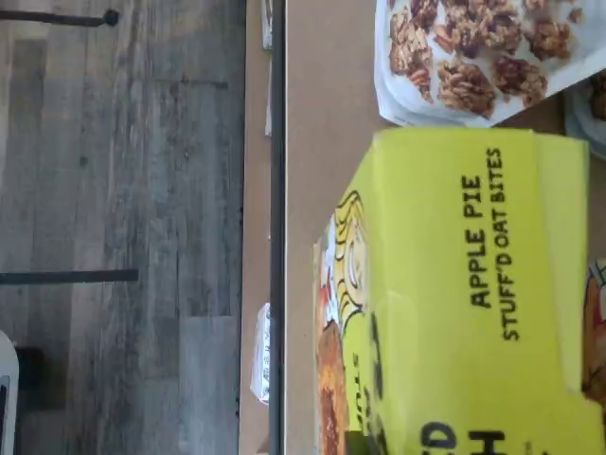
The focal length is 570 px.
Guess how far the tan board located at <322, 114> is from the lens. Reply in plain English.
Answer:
28.9 cm or so.
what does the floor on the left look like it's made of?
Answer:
it looks like grey wood or wood-look planks.
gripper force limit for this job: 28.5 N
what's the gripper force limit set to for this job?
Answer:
the gripper force limit is 28.5 N.
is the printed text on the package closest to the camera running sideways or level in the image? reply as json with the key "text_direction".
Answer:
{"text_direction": "sideways"}
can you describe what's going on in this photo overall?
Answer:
the camera is looking down at a brown surface with snack packaging on it, including a yellow-green package up close and another with a picture of nut clusters at the top right. a dark edge runs down the middle, and a grey plank floor is visible to the left.
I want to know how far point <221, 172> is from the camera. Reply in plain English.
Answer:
It's roughly 102.9 cm from the lens.
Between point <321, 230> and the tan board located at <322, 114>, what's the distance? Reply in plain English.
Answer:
Close to 6.0 cm.
